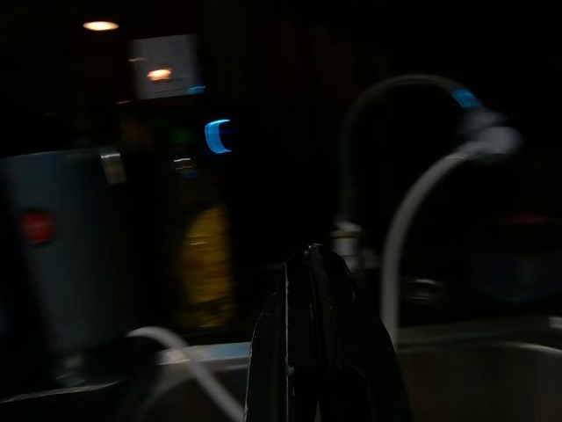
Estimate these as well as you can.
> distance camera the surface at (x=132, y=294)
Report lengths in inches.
Approximately 17.9 in.
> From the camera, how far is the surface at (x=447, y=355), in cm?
I'd estimate 40.6 cm.
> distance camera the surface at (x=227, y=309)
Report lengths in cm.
The surface at (x=227, y=309) sits about 46.9 cm away.
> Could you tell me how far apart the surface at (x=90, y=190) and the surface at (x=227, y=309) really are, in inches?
Just about 8.8 in.
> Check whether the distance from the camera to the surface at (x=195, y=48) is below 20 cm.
no
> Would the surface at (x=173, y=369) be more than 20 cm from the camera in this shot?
yes
